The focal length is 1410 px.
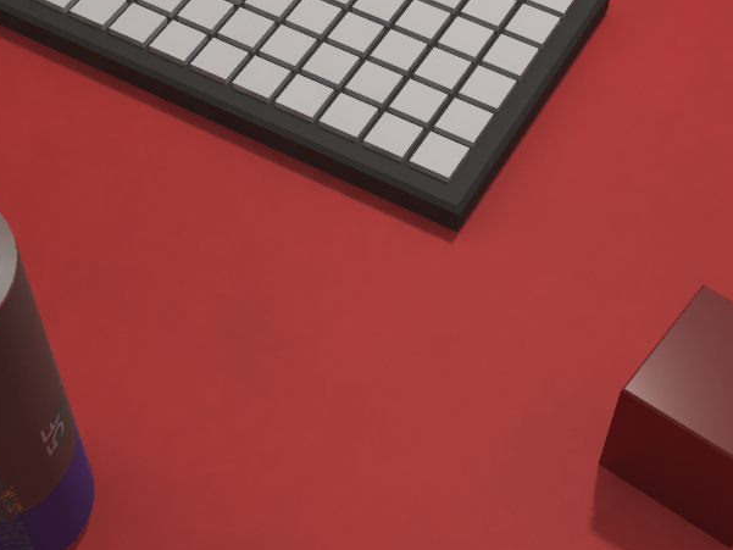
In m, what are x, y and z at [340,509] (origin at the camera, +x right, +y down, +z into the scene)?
(-0.008, 0.075, 0.447)

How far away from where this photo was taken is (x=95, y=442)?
0.46 m

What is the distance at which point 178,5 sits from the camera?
0.55 metres

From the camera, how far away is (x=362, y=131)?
0.52 meters

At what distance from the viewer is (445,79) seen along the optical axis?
1.740ft

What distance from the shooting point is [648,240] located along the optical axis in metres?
0.51

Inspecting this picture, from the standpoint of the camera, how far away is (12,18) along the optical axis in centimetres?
55.8

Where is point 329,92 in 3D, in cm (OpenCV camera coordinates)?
(-1.4, -6.8, 52.7)

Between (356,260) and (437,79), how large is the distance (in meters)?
0.08

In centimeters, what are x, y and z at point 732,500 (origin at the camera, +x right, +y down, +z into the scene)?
(10.9, 6.7, 42.0)

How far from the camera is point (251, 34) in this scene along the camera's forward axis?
544 mm

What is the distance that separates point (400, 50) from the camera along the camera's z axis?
539 millimetres

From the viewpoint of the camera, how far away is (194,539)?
44.0 centimetres
